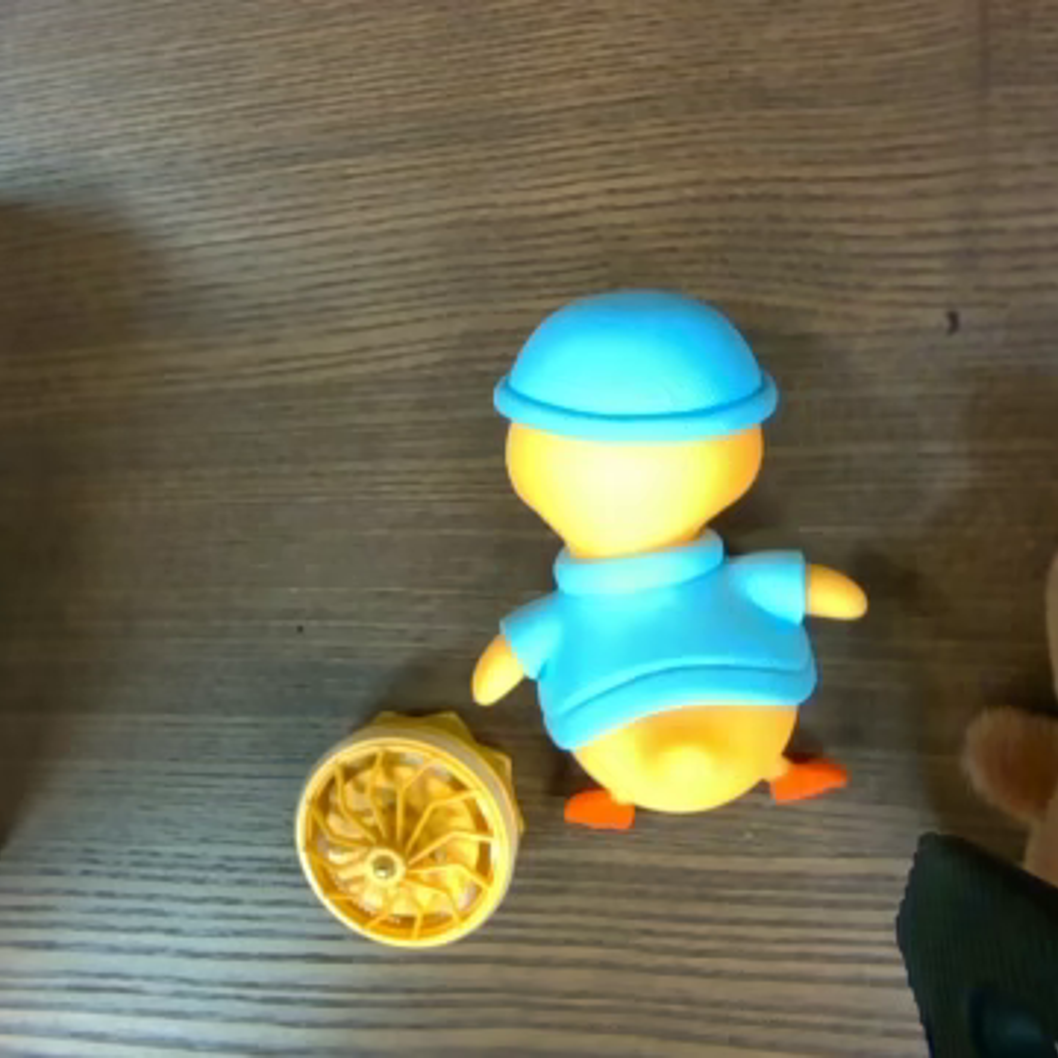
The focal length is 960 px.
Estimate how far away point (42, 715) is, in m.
0.26
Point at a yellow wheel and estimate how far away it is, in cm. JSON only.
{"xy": [409, 824], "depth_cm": 21.2}
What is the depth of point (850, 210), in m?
0.20
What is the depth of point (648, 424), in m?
0.17
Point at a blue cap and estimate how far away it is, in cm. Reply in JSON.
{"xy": [639, 368], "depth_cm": 17.2}
